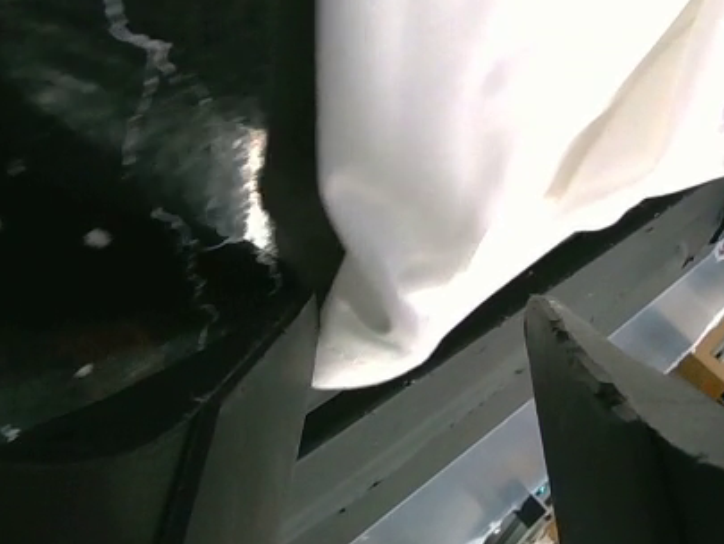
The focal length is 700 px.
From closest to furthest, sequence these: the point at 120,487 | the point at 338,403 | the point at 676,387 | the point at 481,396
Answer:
the point at 120,487 → the point at 676,387 → the point at 338,403 → the point at 481,396

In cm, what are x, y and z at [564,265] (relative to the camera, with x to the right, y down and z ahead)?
(8.1, -0.2, 27.3)

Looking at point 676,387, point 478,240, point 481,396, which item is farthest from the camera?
point 481,396

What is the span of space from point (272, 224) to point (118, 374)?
0.038 metres

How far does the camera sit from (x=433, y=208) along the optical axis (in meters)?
0.129

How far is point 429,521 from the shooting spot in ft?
1.432

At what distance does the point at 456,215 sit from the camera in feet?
0.438

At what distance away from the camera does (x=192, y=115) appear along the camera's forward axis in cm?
9.8

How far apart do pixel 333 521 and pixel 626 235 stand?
169mm

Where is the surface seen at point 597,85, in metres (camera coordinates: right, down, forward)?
(0.050, -0.040, 0.143)

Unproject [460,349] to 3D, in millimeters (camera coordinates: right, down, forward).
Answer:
(35, 28, 249)

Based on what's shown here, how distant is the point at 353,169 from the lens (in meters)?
0.113

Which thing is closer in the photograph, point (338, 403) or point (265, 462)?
point (265, 462)

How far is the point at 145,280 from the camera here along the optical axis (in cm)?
11.7

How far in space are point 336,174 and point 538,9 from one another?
4.4 centimetres

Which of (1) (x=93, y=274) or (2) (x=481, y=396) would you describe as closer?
(1) (x=93, y=274)

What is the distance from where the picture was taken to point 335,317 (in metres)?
0.147

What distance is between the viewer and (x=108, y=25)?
0.081 m

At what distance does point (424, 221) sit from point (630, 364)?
0.046 m

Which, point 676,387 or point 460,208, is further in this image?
point 460,208

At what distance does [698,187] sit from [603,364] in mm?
258

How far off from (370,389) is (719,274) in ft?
1.469

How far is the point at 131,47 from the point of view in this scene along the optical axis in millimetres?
85
